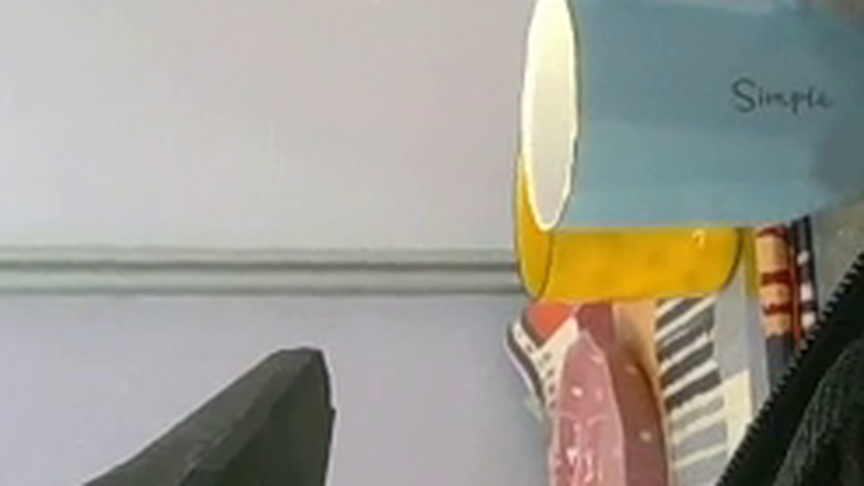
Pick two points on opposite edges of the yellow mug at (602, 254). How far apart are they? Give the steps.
Actual size ≈ 9.7 cm
Endpoints: (517, 232), (723, 286)
Size in pixels = √((723 − 517)² + (286 − 232)²) = 213 px
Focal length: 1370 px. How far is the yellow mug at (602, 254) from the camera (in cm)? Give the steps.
Distance from the camera = focal length × actual size ÷ size in pixels = 1370 × 9.7 ÷ 213 = 62.4 cm
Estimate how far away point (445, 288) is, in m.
1.08
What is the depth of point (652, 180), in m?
0.43
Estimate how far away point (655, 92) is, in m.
0.42
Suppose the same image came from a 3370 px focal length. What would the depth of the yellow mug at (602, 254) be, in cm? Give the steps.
Distance from the camera = focal length × actual size ÷ size in pixels = 3370 × 9.7 ÷ 213 = 153.5 cm
